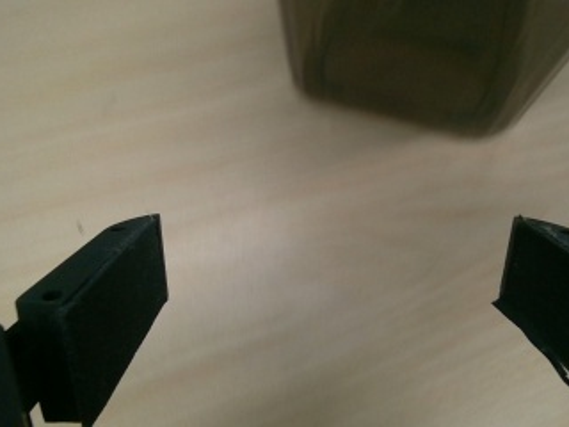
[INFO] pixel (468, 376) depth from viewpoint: 145 mm
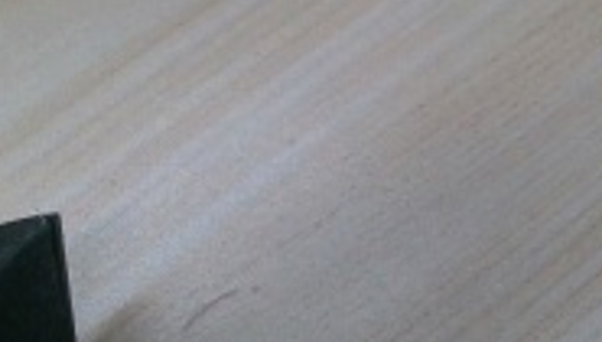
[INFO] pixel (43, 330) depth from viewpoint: 81 mm
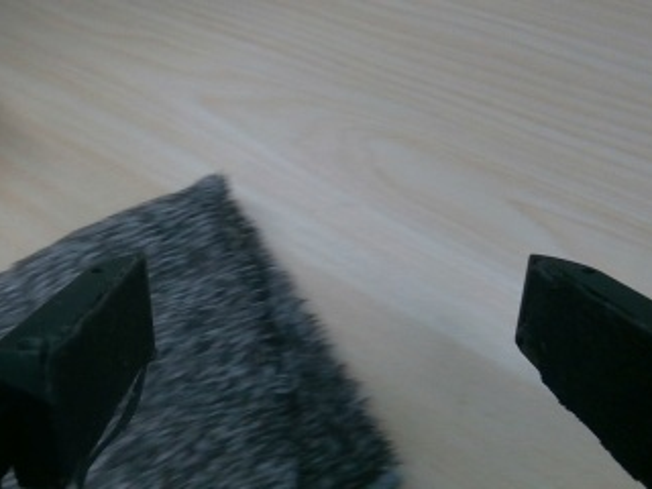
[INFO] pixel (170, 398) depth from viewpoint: 143 mm
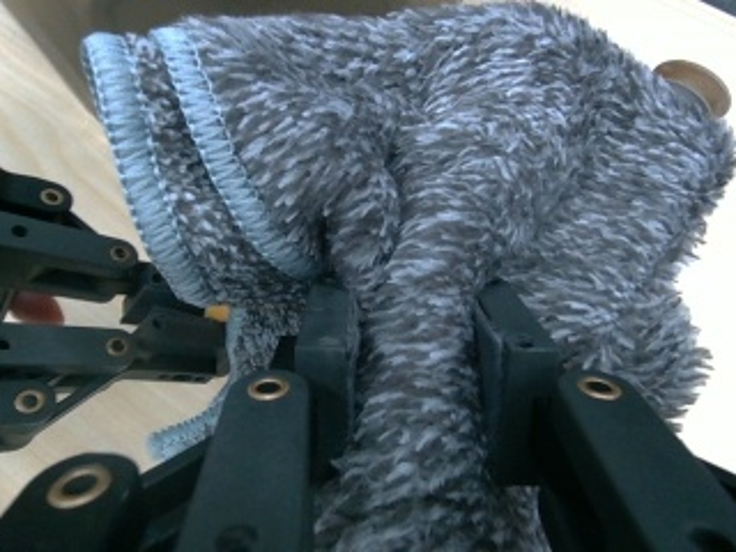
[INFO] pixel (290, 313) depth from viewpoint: 95 mm
